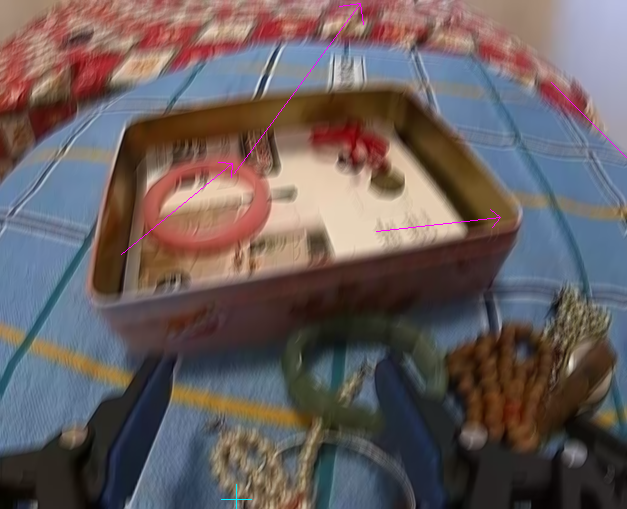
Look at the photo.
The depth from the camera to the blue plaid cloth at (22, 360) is 14.1 cm.
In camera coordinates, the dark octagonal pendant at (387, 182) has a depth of 24.6 cm.
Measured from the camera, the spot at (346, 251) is 20.7 cm away.
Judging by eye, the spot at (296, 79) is 34.0 cm from the camera.
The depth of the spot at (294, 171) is 25.4 cm.
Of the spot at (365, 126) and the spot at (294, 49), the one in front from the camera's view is the spot at (365, 126).
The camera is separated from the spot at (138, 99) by 31.4 cm.
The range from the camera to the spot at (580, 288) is 19.1 cm.
